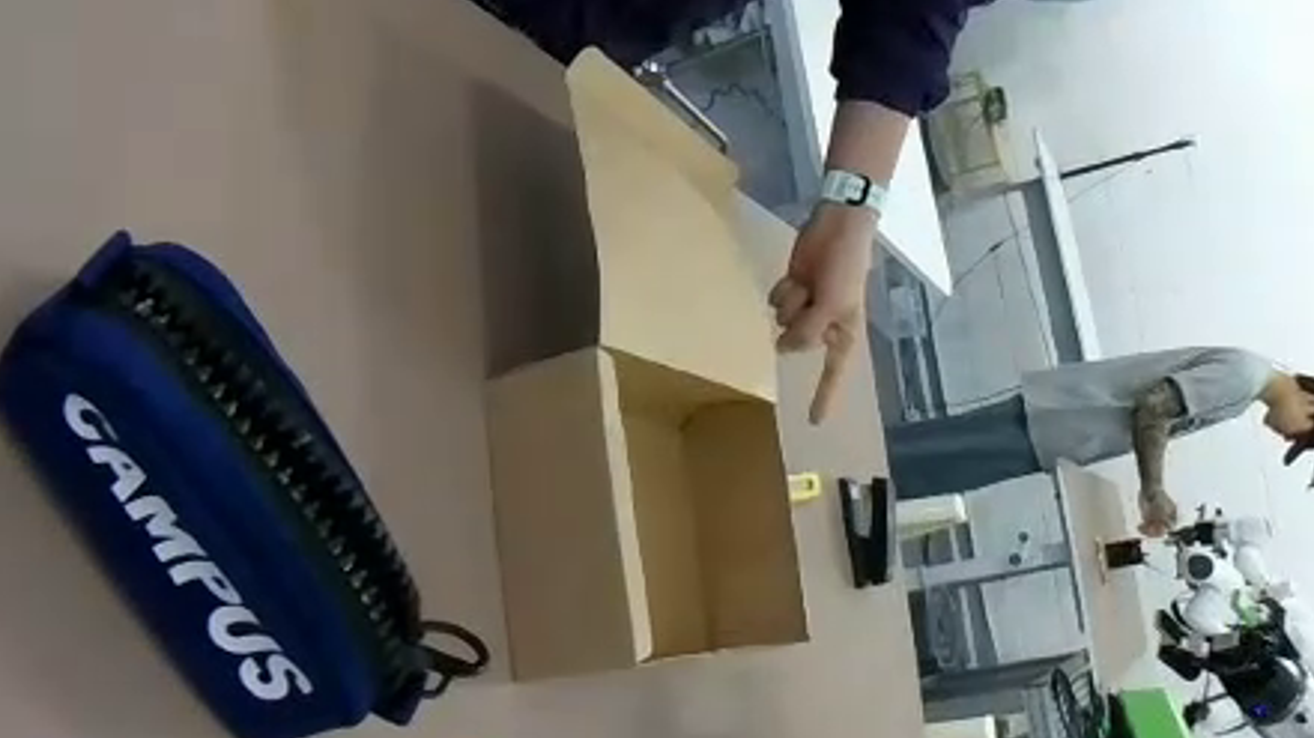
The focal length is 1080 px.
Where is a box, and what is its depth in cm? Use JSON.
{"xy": [598, 431], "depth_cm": 59.1}
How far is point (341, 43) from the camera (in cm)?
55.2
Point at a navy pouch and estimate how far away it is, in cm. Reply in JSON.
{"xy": [147, 395], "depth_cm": 31.5}
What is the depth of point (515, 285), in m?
0.67
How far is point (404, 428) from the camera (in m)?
0.56
